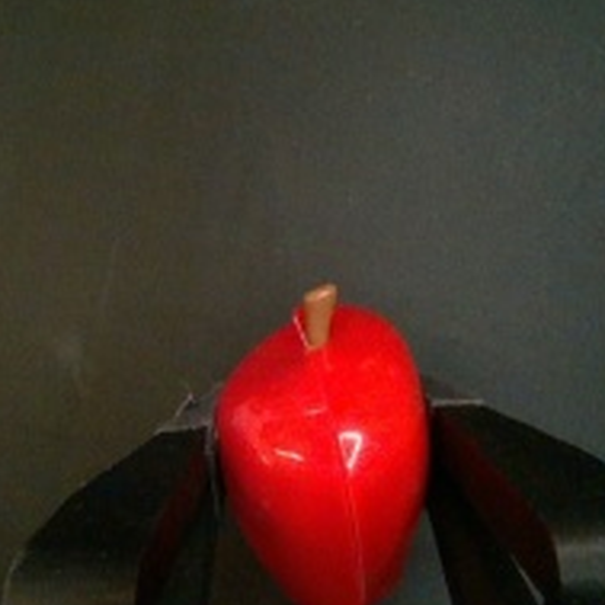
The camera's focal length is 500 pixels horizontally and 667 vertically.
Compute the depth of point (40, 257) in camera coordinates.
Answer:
19.9 centimetres.
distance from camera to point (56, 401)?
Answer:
18.9 centimetres.
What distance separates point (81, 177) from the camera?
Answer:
20.4 centimetres.
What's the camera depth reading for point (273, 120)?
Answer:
20.6 centimetres.
